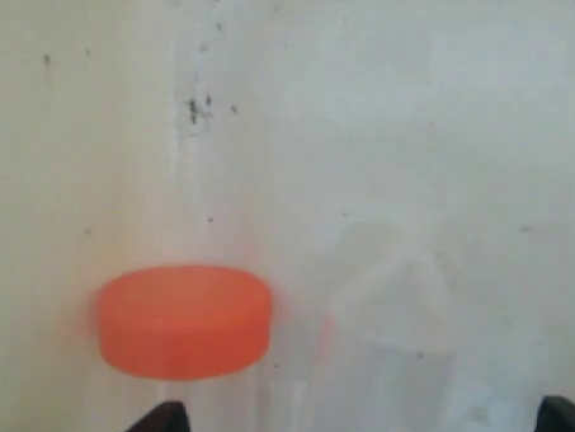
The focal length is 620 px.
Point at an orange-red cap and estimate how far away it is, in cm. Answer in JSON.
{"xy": [183, 319], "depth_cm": 12.0}
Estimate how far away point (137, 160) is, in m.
0.136
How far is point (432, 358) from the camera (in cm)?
13.4
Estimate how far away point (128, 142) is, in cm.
13.4
